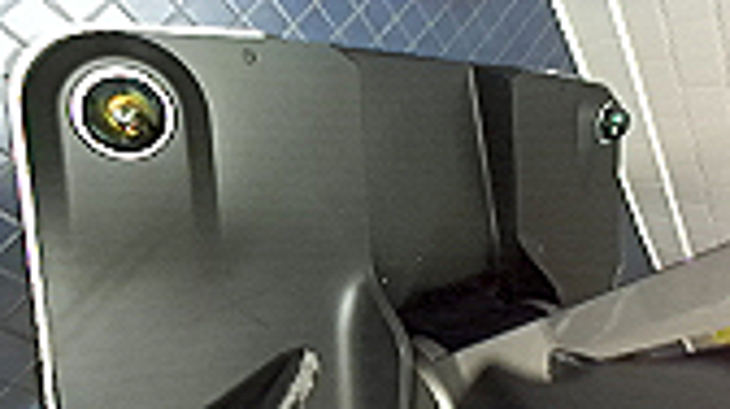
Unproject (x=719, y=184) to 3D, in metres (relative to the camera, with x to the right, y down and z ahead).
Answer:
(0.720, -0.061, 0.775)

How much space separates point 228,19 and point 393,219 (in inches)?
14.19

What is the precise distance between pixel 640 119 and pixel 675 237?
0.368 meters

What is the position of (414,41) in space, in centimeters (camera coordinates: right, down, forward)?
(9.4, -29.6, 66.1)

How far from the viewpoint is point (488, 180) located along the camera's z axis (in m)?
0.454

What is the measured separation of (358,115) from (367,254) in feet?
0.385

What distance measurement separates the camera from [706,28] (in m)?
0.602

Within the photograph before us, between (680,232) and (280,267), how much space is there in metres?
1.062

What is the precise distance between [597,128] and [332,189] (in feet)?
1.276

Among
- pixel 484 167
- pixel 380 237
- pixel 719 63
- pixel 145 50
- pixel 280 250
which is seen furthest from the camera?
pixel 719 63

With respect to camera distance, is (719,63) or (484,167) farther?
(719,63)

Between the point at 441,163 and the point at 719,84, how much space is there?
1.887 ft

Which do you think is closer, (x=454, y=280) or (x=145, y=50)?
(x=145, y=50)

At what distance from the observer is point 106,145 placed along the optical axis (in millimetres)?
227

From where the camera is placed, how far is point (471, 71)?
0.452 metres

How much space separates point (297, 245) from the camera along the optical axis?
29.9cm

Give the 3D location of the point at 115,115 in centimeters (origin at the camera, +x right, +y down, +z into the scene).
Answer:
(-14.3, -5.9, 22.6)

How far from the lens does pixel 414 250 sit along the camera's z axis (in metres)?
0.399

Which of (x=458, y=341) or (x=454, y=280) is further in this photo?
(x=454, y=280)

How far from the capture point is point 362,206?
1.077 feet

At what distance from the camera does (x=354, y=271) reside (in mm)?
323

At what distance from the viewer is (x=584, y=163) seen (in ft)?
1.623

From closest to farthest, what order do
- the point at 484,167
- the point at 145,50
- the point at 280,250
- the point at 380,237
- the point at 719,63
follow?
1. the point at 145,50
2. the point at 280,250
3. the point at 380,237
4. the point at 484,167
5. the point at 719,63
